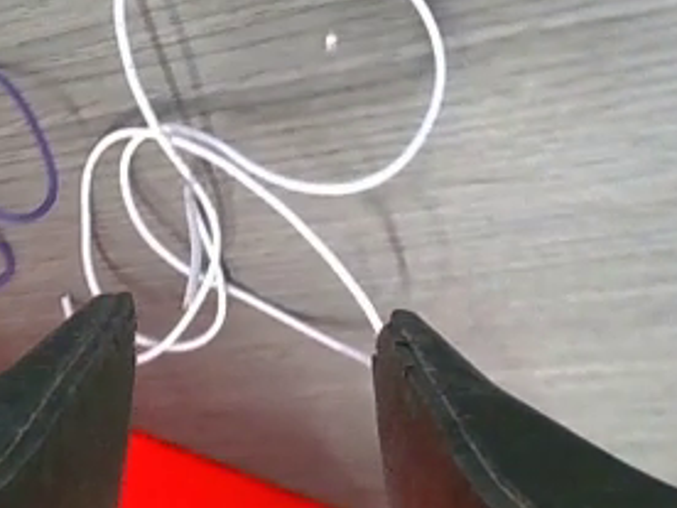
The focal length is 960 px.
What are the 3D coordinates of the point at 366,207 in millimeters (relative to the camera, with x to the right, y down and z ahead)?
(6, -10, 208)

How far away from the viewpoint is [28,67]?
201 mm

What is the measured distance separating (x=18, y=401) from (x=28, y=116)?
120mm

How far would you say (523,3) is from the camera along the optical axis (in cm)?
17.6

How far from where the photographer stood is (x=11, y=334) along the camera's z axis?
0.250m

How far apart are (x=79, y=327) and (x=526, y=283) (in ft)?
0.367

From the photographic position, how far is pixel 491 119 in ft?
0.627

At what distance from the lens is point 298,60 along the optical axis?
7.47 inches

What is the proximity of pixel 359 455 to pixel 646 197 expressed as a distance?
0.103 m

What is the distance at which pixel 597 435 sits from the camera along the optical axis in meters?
0.235

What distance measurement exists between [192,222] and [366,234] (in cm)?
4.0

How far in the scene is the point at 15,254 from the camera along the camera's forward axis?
0.763ft

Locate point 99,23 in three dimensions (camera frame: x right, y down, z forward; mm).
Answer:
(-49, -47, 192)

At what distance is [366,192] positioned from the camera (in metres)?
0.206

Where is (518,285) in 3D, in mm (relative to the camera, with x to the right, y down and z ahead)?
(39, 7, 213)

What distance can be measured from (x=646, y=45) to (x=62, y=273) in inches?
5.63

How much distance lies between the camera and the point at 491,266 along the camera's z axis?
211mm
